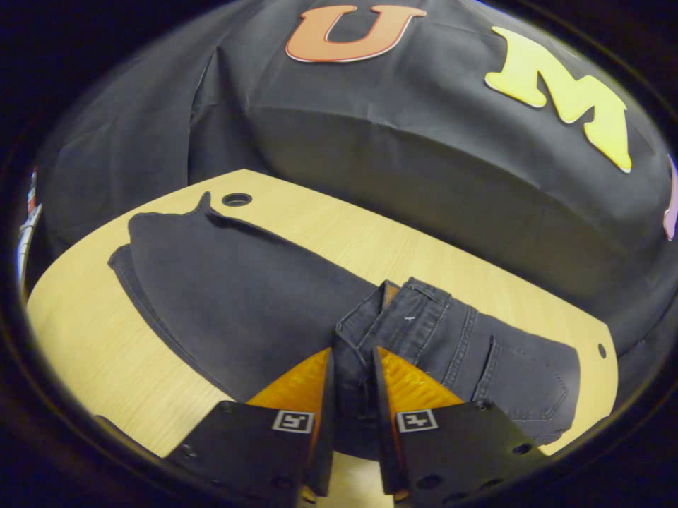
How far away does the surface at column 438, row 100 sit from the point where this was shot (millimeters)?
Around 266 millimeters.
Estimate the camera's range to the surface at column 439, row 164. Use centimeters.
Around 33.5 centimeters.
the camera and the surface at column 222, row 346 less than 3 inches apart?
No.
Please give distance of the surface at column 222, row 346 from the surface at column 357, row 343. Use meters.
Around 0.107 meters.
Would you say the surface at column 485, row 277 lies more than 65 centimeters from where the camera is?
No.
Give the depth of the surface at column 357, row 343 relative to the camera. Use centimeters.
Around 15.7 centimeters.
